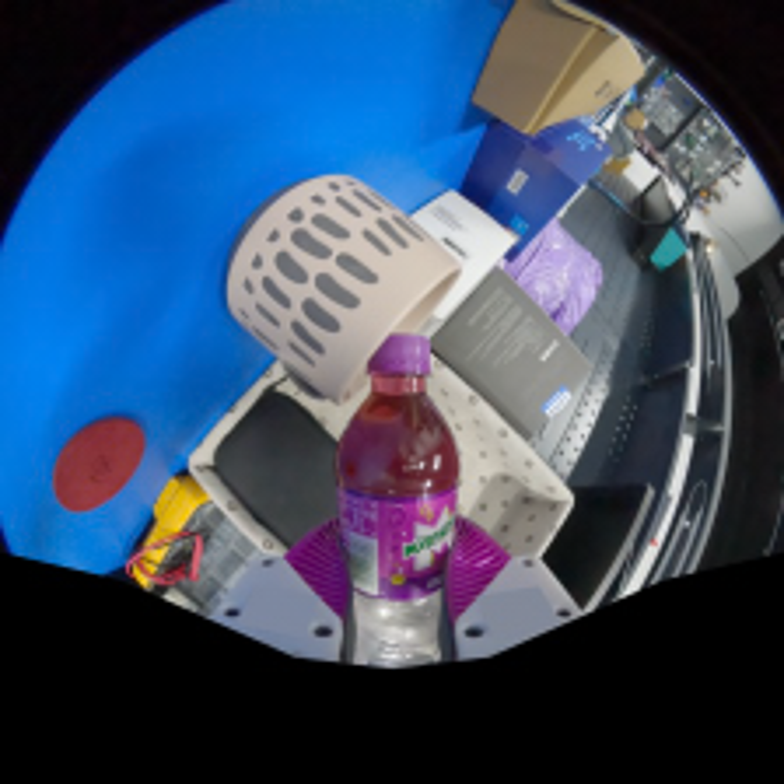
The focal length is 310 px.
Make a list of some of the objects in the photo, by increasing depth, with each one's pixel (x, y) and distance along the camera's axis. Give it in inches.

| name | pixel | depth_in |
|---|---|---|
| beige perforated basket | [330, 267] | 4.1 |
| dark blue box | [519, 180] | 9.2 |
| black pouch | [278, 460] | 10.1 |
| white box | [477, 243] | 10.6 |
| gray box | [498, 341] | 13.9 |
| beige plastic tray | [505, 488] | 14.3 |
| purple plastic bag | [554, 267] | 15.0 |

